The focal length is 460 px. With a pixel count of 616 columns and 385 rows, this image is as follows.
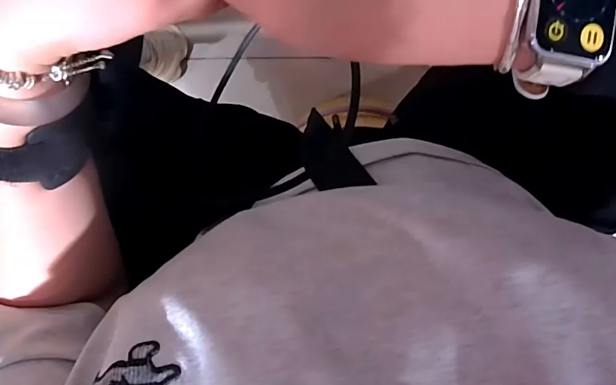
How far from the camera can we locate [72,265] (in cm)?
22.9

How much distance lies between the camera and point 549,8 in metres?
0.108

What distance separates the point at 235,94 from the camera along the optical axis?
2.245 ft

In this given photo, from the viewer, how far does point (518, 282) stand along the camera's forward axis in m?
0.151

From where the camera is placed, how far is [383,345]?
162mm

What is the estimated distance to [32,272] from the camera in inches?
8.04

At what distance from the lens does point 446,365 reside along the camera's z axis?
0.515 feet

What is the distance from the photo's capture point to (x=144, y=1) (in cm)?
14.4

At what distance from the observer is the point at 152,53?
606mm

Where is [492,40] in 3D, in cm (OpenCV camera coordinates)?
(5.6, -4.5, 12.7)
